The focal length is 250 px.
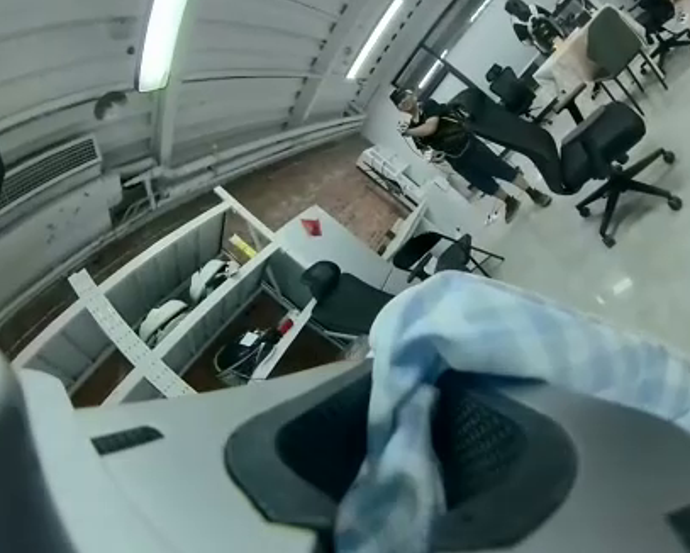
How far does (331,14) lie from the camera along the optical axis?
1989 mm

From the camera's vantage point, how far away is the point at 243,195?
2603 millimetres

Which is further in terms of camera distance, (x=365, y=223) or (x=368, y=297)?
(x=365, y=223)

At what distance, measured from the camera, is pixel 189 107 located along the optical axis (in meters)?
1.812

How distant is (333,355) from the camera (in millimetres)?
2078

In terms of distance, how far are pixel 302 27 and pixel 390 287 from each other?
273.3 cm

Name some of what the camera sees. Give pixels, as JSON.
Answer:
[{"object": "cloth", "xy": [394, 480]}]

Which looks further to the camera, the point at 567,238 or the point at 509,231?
the point at 509,231

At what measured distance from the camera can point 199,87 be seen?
5.650ft

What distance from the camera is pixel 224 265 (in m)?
1.519

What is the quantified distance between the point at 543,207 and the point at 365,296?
5.237 feet

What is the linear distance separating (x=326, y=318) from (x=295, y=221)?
87.4 centimetres

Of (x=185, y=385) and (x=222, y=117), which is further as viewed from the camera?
(x=222, y=117)

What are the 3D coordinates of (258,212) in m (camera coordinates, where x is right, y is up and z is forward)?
(-0.895, 0.624, 2.564)

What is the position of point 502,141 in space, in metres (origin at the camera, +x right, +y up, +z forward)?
(0.675, 0.587, 0.873)

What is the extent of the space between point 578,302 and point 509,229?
126.7 centimetres

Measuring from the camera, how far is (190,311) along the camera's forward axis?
1.289 m

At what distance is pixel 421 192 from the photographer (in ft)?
11.118
